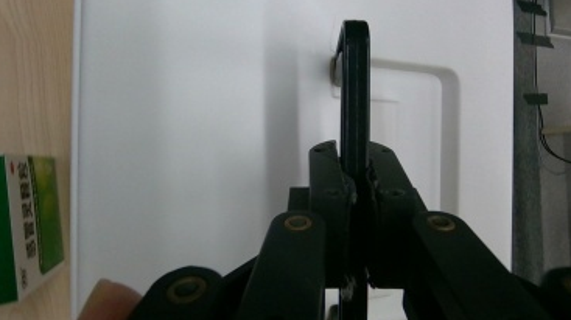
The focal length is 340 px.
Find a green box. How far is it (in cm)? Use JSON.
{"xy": [27, 240], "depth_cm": 20.6}
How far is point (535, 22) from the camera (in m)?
1.383
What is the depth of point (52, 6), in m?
0.265
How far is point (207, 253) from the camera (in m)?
0.168
